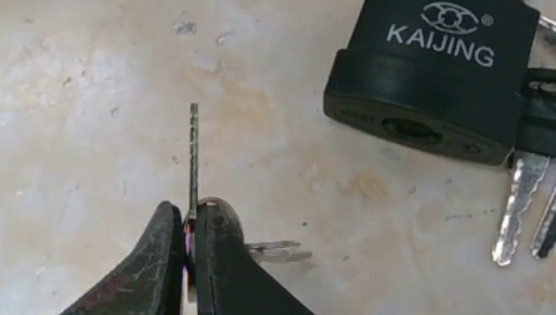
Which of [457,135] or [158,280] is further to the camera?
[457,135]

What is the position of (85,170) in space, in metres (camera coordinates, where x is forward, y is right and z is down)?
(0.218, -0.067, 0.004)

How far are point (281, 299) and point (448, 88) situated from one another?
117 millimetres

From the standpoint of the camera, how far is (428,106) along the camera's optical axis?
189 mm

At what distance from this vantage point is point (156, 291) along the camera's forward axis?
0.09m

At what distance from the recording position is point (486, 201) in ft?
0.69

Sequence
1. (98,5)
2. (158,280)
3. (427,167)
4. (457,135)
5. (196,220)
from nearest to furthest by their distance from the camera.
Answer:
(158,280) → (196,220) → (457,135) → (427,167) → (98,5)

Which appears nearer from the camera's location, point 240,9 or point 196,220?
point 196,220

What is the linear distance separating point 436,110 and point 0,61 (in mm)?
155

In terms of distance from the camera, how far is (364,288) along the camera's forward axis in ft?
0.67

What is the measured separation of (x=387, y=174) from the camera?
8.39 inches

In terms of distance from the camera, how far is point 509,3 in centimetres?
20.0

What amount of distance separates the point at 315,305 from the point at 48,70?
0.411 feet

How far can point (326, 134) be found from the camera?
0.22 meters

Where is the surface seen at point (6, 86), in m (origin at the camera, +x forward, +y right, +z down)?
(0.227, -0.100, -0.026)

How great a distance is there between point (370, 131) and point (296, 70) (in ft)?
0.11

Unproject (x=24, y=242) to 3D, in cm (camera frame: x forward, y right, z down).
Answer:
(21.2, -8.6, 2.9)

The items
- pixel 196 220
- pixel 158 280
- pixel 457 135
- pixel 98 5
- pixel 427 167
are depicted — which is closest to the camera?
pixel 158 280

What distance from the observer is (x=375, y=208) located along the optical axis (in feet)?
0.69

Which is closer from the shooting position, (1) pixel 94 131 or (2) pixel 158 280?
(2) pixel 158 280

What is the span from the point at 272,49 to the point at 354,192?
0.06 m

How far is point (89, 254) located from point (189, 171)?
4.4cm

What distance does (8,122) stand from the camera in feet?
0.73
